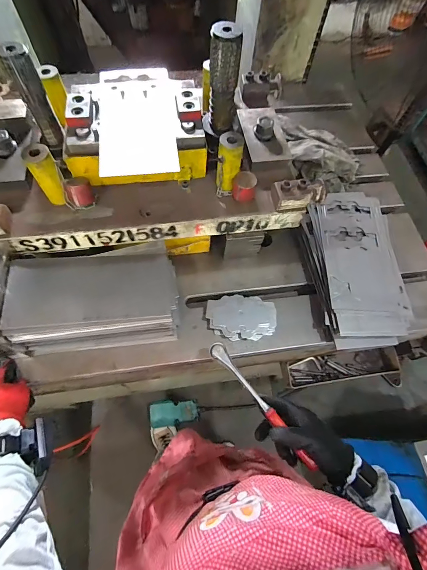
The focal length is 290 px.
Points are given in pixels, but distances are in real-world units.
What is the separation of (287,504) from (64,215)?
0.513 meters

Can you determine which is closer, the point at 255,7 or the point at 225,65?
the point at 225,65

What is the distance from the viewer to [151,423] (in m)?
1.179

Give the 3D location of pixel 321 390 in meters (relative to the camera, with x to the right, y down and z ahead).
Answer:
(0.593, 0.574, 1.610)

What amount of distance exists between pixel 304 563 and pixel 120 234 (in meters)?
0.485

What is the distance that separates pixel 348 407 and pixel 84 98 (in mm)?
1748

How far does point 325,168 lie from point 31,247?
65.5 centimetres

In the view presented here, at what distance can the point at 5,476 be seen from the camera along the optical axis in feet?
1.145

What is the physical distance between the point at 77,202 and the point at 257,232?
0.327 meters

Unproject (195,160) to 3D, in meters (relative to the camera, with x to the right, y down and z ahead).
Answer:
(-0.033, -0.222, 0.526)

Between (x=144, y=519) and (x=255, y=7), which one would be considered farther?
(x=255, y=7)

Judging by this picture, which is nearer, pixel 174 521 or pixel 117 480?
pixel 174 521

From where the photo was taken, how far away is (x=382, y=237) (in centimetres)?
60.7

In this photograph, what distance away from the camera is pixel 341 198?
64.2 cm

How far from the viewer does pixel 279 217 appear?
1.794ft

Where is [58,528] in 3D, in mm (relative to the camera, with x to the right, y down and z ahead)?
(-622, 976, 1183)

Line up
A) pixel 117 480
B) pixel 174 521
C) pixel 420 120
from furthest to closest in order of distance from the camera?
pixel 420 120
pixel 117 480
pixel 174 521

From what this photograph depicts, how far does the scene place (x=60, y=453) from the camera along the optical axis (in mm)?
1264

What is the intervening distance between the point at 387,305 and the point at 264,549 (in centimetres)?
46.0

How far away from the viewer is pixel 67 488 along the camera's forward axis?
4.097 ft

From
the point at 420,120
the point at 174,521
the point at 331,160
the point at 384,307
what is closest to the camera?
the point at 174,521

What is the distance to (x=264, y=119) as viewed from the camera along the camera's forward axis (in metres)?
0.575

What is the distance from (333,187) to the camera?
28.59 inches
